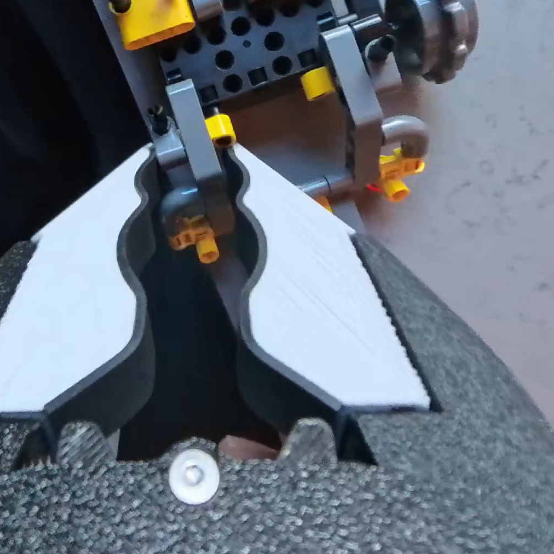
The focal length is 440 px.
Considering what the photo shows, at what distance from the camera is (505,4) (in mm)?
163

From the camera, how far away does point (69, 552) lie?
48 millimetres

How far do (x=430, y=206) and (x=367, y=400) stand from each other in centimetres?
11.6

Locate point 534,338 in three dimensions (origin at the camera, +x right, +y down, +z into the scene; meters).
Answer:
(0.087, 0.018, 0.182)

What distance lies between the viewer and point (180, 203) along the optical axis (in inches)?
4.99

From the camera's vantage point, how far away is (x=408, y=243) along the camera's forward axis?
0.171m

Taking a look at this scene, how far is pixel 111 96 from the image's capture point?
0.223 meters

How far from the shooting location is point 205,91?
0.130 meters

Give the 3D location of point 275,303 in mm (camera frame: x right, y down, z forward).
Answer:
(-1, 4, 83)

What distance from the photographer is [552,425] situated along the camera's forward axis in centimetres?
18.7

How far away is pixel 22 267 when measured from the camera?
0.080m

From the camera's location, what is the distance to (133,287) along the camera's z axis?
0.081 m

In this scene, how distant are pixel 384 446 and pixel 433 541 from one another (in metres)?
0.012

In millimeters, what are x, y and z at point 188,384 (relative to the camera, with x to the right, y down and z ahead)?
(-45, 49, 219)
